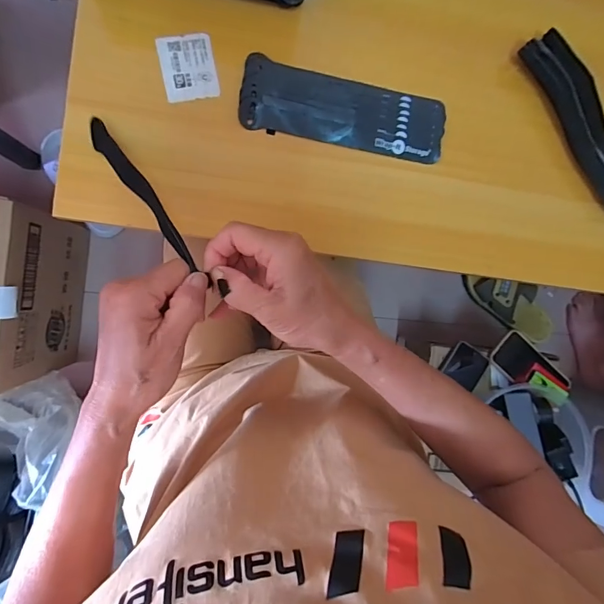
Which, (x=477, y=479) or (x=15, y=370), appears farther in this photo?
(x=15, y=370)

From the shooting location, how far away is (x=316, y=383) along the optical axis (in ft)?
1.257

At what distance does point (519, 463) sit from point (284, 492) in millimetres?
185

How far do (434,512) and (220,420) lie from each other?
0.624ft

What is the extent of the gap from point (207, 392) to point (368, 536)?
0.781 ft

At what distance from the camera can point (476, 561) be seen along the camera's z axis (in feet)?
0.696

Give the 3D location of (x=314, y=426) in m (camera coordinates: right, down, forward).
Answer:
(0.009, 0.098, 0.318)

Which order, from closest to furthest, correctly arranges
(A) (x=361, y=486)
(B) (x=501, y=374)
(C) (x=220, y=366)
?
(A) (x=361, y=486) → (C) (x=220, y=366) → (B) (x=501, y=374)

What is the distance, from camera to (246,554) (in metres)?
0.209

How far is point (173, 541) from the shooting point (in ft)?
0.723

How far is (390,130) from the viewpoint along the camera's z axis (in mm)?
396

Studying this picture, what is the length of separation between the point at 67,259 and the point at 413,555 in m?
0.755

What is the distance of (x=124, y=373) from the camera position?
0.243 meters

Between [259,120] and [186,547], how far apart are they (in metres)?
0.344

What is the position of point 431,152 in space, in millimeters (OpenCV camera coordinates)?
(129, -149, 403)

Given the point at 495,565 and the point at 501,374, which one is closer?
the point at 495,565

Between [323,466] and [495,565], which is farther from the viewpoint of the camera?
[323,466]

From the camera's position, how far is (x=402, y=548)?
20.9 cm

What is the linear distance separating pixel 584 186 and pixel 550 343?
0.724 meters

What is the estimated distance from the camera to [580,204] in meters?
0.440

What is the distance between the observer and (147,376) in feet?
0.811

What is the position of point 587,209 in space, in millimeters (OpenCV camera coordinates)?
(308, -100, 439)

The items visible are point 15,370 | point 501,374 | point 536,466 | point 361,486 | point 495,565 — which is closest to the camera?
point 495,565
